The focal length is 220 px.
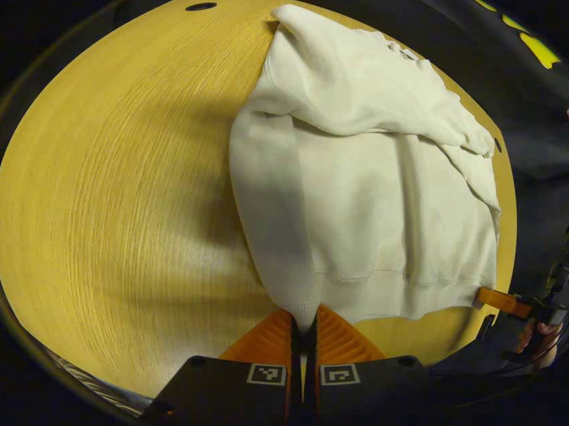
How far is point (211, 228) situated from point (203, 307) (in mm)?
64

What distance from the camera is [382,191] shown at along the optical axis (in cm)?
17.2

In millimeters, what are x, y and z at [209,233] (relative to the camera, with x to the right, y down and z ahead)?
(-51, 15, 140)

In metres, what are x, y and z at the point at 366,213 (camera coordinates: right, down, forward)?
(0.063, 0.000, 0.159)

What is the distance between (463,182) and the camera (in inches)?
8.93

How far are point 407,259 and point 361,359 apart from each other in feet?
0.458

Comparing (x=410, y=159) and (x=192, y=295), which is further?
(x=410, y=159)

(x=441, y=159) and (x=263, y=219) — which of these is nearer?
(x=263, y=219)

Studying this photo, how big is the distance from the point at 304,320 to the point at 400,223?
131mm

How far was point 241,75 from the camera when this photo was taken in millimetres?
155

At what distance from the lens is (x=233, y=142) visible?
13.5cm

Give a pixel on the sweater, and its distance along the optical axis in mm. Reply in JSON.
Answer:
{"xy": [364, 194], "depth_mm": 163}

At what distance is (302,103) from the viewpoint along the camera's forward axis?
5.54 inches

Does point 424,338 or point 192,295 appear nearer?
point 192,295

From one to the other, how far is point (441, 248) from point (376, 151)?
0.145 meters

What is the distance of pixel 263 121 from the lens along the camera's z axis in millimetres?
140

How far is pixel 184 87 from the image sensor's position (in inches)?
5.48

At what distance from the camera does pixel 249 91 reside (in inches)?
6.13
